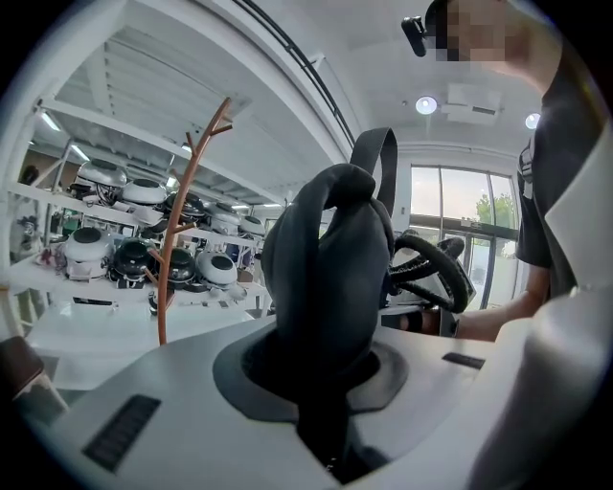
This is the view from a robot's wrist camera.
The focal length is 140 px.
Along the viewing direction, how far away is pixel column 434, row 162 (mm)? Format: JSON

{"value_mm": 3285}

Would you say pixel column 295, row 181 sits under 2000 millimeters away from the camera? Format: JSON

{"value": false}

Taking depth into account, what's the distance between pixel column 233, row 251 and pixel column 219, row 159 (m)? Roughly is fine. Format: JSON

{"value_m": 2.16}

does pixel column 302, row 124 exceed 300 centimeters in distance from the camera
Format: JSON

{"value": false}

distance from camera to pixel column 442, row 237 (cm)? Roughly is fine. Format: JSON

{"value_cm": 330}

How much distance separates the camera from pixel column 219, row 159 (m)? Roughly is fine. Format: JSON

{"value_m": 2.51}

